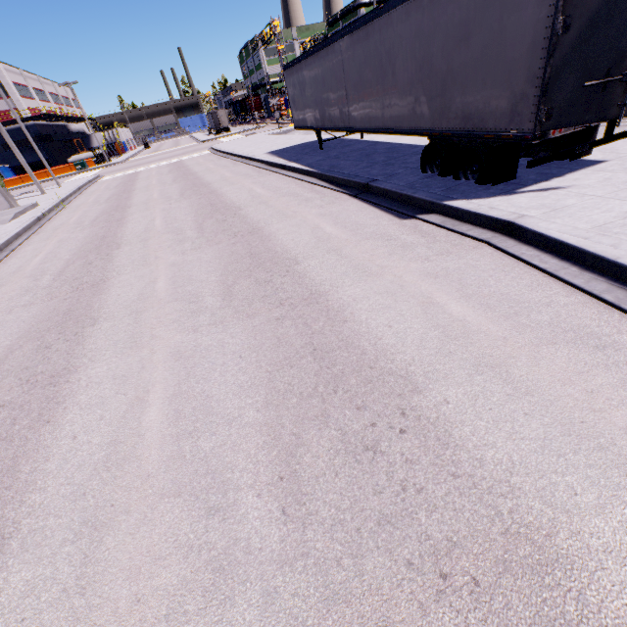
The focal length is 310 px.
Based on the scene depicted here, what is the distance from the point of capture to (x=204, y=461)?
9.31 ft

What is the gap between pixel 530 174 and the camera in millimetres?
6617

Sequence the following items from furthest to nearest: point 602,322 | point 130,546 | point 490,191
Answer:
point 490,191 → point 602,322 → point 130,546

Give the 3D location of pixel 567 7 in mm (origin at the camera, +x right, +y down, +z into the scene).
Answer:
(3580, -4311, 4414)

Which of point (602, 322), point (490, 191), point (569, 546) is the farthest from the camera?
point (490, 191)

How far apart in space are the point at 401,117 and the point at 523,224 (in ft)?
17.9

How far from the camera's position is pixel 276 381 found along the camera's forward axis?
349cm

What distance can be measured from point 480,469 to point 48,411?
4.72 meters

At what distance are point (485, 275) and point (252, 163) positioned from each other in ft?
54.9

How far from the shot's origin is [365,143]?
47.2ft

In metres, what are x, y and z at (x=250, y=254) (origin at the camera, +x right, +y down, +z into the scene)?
(-1.36, -1.28, 6.76)

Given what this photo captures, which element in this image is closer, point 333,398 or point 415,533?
point 415,533

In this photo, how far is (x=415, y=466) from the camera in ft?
8.00

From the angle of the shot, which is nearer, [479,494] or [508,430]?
[479,494]

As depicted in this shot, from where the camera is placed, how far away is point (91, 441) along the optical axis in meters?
3.30

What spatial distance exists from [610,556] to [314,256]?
17.0 ft

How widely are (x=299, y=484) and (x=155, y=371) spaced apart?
2.56m

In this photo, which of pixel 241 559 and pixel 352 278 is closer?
pixel 241 559

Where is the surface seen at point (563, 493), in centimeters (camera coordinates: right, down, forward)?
(168, 121, 211)

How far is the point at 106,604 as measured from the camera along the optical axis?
2.10 meters

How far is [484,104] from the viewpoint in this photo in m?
5.98

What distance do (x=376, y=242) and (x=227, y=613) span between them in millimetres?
5454

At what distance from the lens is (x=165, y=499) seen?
8.61 feet
